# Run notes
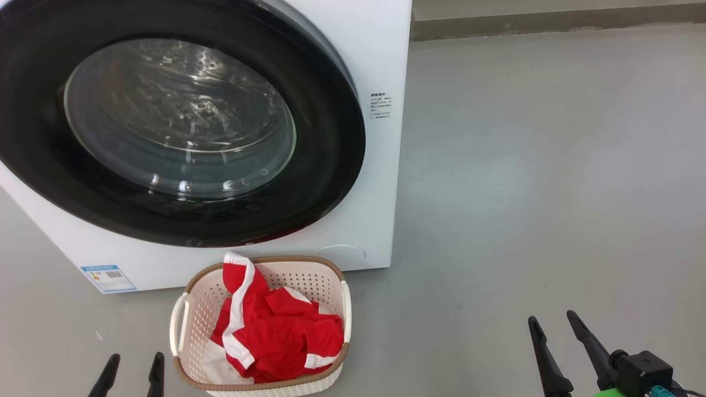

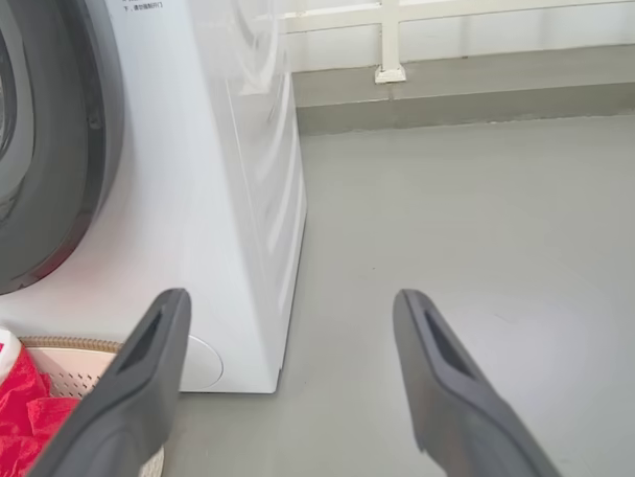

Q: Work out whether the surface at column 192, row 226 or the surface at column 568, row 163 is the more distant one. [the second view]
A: Probably the surface at column 568, row 163.
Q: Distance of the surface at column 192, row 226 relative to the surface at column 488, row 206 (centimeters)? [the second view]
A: Close to 69.2 cm.
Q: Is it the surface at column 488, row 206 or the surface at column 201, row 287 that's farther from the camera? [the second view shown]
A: That would be the surface at column 488, row 206.
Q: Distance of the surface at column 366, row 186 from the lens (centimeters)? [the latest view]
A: Roughly 113.2 cm.
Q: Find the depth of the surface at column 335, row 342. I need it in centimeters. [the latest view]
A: That's 74.6 cm.
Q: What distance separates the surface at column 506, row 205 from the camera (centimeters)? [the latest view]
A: Estimated at 101.1 cm.
